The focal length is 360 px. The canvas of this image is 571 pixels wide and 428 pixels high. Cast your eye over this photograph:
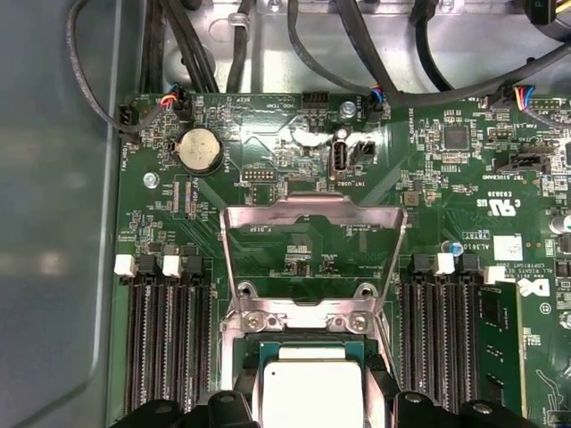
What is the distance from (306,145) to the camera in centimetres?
17.0

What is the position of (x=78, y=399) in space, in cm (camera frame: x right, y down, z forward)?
(-8.3, 7.3, 14.2)

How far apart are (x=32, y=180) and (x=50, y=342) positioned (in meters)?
0.058

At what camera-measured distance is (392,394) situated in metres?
0.117

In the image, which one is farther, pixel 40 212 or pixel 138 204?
pixel 138 204

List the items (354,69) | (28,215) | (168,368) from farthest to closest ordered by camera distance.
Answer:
(354,69)
(168,368)
(28,215)

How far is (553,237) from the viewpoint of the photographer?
0.163 metres

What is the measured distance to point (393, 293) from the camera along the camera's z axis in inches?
6.36

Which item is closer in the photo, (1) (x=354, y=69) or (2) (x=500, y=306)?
(2) (x=500, y=306)

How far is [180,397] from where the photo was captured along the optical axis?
0.513 feet

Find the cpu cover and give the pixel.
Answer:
[312, 211]

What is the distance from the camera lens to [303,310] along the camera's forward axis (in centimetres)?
15.3

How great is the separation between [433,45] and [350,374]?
171 mm

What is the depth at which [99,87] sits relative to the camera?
0.514 feet

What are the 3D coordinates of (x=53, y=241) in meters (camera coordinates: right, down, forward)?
(-0.084, 0.008, 0.128)

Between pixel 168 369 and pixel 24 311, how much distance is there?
0.217 ft

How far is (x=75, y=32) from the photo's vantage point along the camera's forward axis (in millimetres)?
133

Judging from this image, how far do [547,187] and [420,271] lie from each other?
8.0cm
